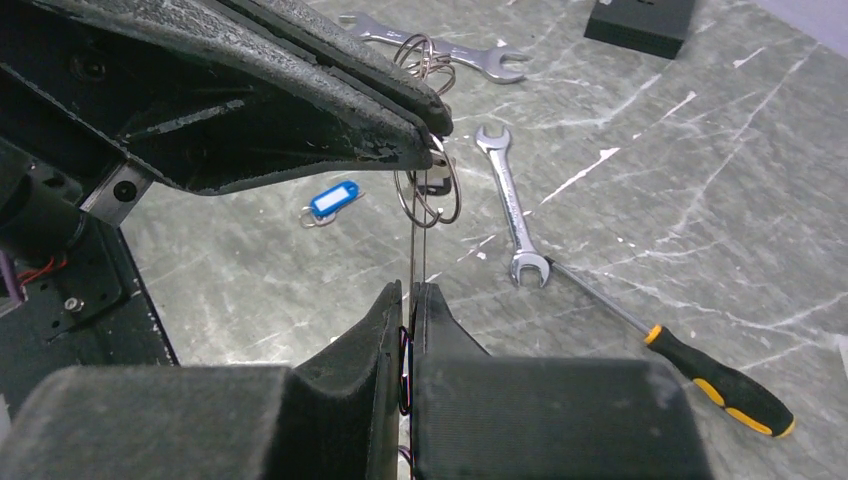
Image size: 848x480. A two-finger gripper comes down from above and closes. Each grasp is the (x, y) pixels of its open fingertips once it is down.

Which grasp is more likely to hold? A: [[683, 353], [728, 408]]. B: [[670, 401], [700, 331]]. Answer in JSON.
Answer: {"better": "B", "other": "too_narrow"}

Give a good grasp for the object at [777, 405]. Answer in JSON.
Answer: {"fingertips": [[690, 405], [718, 355]]}

